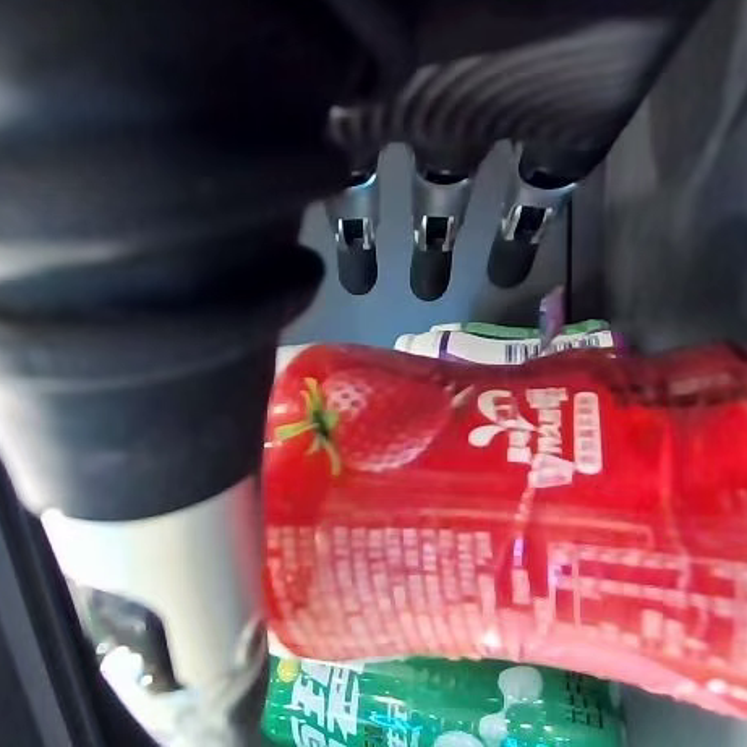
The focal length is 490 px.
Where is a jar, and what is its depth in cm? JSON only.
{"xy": [546, 520], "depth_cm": 7.9}
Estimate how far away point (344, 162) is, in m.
0.060
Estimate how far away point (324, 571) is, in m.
0.089
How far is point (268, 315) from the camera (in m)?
0.056
